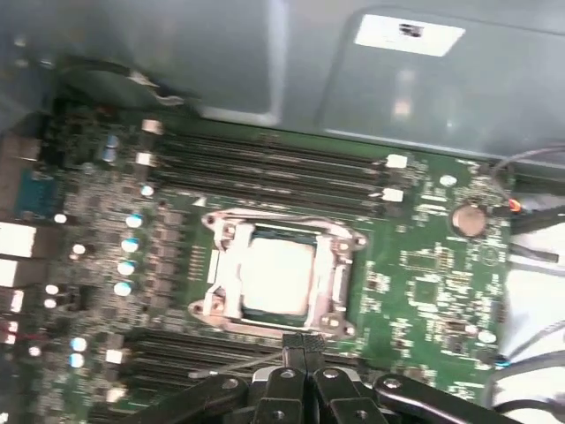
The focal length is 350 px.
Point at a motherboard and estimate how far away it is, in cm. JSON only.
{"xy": [213, 238], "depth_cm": 22.4}
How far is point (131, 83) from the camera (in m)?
0.192
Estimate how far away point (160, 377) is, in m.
0.214
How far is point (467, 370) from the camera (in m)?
0.221
